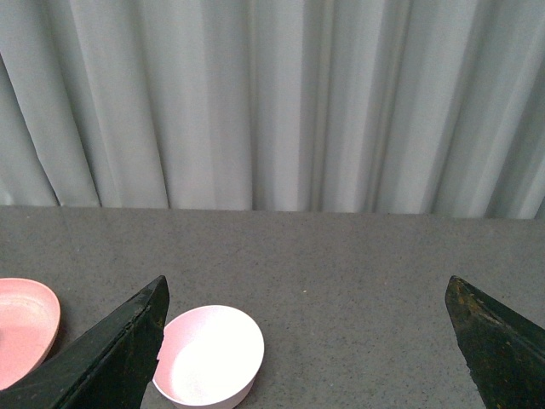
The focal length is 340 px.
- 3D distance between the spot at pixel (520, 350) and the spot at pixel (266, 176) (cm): 63.5
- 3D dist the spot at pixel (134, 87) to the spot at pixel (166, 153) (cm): 13.7
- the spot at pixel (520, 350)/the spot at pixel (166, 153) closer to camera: spot at pixel (520, 350)
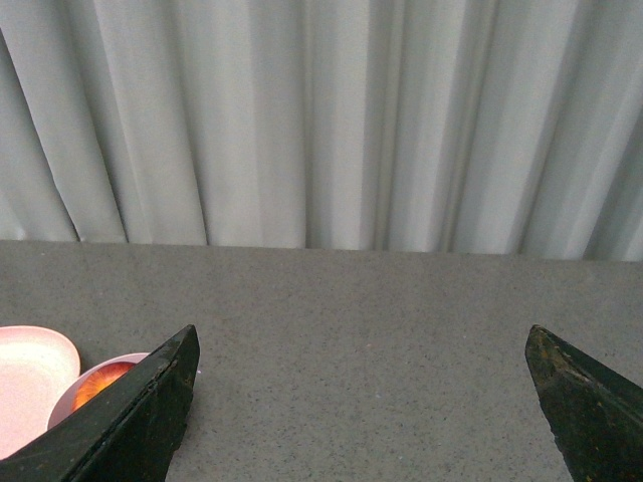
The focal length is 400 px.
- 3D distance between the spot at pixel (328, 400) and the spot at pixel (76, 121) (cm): 53.0
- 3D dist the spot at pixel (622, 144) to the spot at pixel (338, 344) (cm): 52.0
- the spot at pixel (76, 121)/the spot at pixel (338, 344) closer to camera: spot at pixel (338, 344)
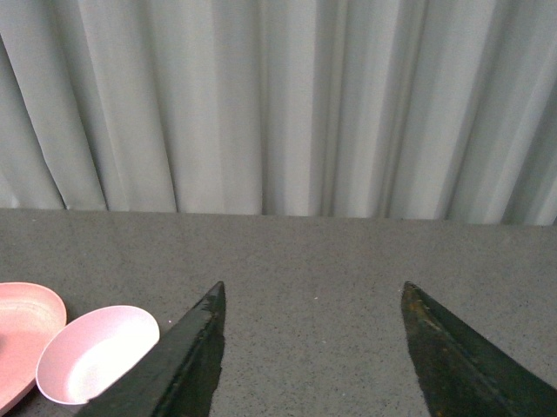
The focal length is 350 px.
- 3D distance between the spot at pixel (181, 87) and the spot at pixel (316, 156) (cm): 27.0
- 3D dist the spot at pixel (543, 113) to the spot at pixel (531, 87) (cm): 5.7
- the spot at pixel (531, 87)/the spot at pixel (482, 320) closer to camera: spot at pixel (482, 320)
